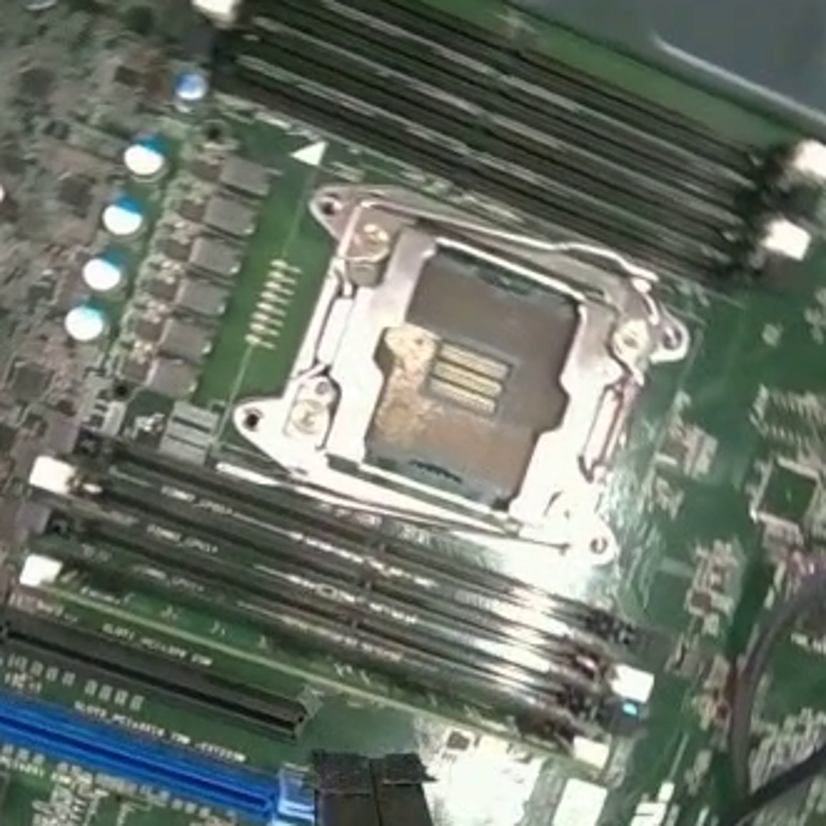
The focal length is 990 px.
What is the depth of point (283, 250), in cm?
24.2
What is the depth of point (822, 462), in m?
0.259
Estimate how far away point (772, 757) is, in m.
0.263
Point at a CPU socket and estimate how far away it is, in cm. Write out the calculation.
Location: (475, 358)
Edges: (421, 520), (501, 229)
Span in pixels = √((501 - 421)² + (520 - 229)²) = 302 px
Real span ≈ 7.5 cm
Depth = focal length × real span / span in pixels = 990 × 7.5 / 302 = 24.6 cm
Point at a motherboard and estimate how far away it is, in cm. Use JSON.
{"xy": [380, 373], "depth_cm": 23.9}
